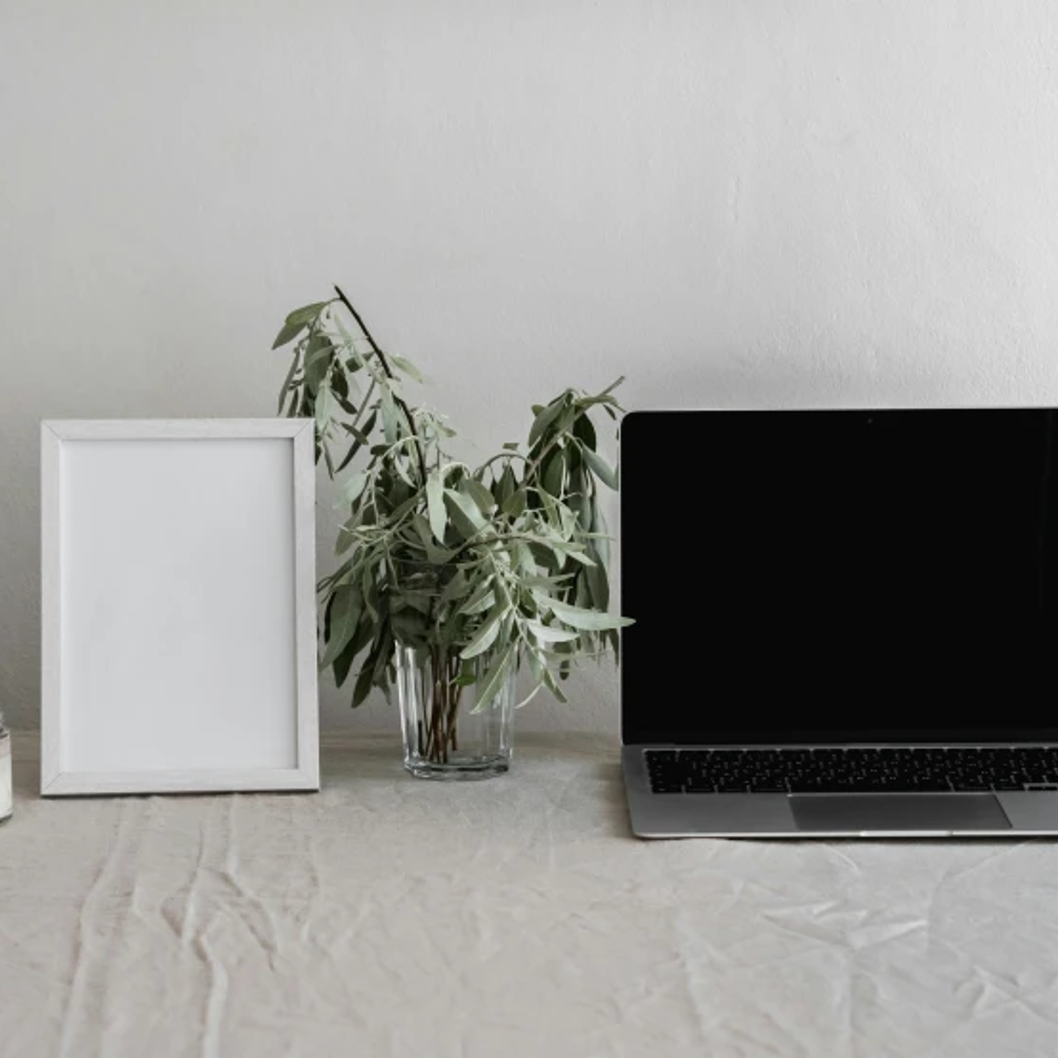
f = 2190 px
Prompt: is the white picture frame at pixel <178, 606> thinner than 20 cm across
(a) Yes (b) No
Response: a

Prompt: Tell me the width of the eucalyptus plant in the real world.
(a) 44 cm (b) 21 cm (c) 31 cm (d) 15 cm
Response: b

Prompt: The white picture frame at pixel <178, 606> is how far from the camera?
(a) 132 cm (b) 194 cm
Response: a

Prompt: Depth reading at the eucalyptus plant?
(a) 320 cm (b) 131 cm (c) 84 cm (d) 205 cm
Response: b

